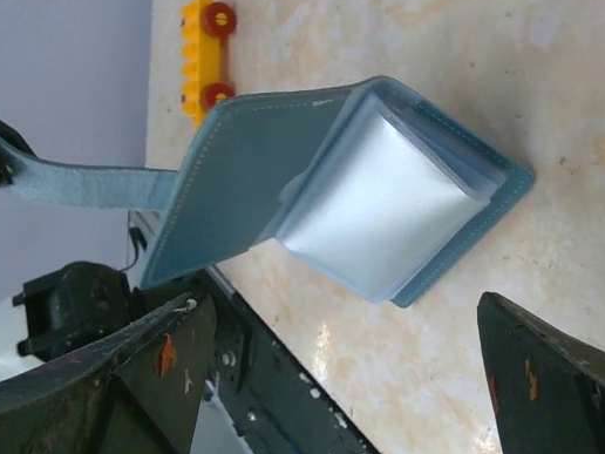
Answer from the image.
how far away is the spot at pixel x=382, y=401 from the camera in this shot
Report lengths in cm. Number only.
29.7
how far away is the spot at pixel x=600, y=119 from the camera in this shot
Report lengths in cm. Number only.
17.6
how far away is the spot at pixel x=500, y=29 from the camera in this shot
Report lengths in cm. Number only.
21.1
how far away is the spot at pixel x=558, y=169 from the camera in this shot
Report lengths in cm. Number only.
19.1
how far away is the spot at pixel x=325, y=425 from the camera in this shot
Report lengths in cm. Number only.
35.0
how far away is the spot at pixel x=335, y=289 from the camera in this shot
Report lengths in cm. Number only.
33.1
